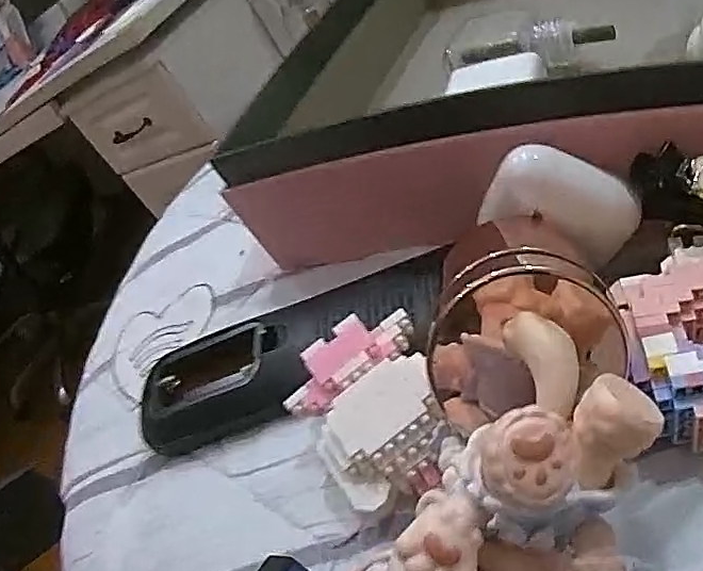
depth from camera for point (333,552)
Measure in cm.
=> 17.1 centimetres.
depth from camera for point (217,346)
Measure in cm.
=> 23.9 centimetres.
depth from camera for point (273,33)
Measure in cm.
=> 119.2 centimetres.
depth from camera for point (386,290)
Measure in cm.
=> 21.6 centimetres.
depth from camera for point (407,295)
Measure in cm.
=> 20.9 centimetres.
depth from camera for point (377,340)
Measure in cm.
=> 18.3 centimetres.
